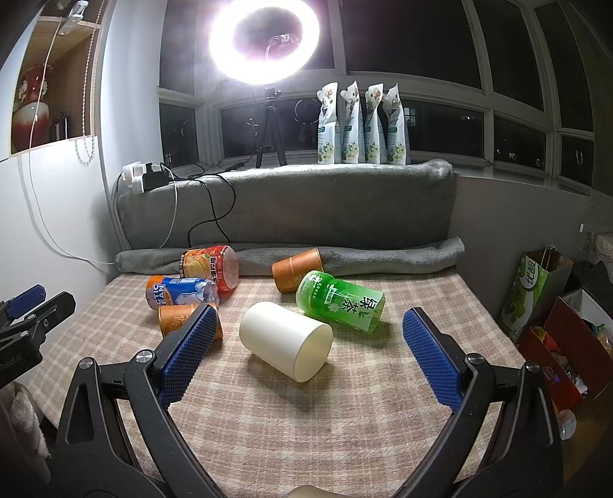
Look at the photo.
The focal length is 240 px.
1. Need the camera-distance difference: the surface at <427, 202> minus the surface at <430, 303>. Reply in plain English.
Relative to the camera, the surface at <427, 202> is deeper than the surface at <430, 303> by 8.7 centimetres.
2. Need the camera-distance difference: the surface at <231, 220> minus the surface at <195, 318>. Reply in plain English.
Relative to the camera, the surface at <231, 220> is deeper than the surface at <195, 318> by 38.9 centimetres.
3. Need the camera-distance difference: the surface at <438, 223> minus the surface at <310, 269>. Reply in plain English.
Relative to the camera, the surface at <438, 223> is deeper than the surface at <310, 269> by 6.8 centimetres.
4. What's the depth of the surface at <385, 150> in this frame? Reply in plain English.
From where the picture was taken, the surface at <385, 150> is about 57.5 centimetres away.
